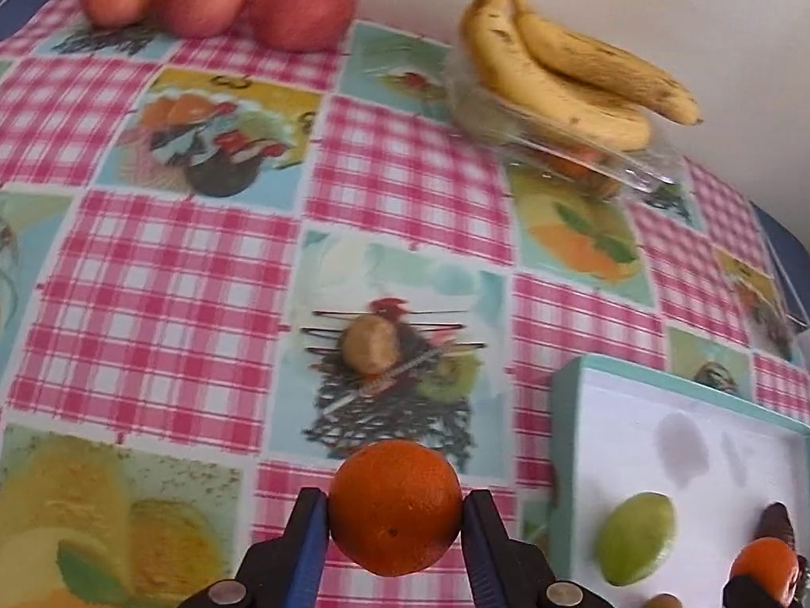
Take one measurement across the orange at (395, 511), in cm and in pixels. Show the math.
Actual size: about 3.6 cm
Edges: (395, 439), (395, 575)
Size in pixels = 575 - 439 = 136 px
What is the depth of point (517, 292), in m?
0.268
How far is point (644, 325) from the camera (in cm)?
29.2
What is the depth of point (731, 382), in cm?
31.0
